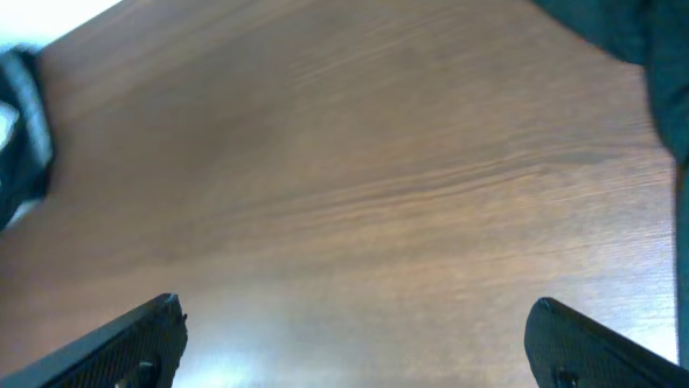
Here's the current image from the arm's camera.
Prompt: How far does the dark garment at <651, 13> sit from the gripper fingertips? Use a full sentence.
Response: The gap between the jaw tips and the dark garment at <651, 13> is about 39.4 centimeters.

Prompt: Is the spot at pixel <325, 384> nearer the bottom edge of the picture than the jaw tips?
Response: Yes.

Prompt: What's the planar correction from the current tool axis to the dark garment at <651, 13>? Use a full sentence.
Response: It's 25.9 centimeters to the right and 6.5 centimeters up in the gripper's frame.

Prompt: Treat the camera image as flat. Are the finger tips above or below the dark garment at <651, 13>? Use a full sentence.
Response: In the camera image, the finger tips are below the dark garment at <651, 13>.

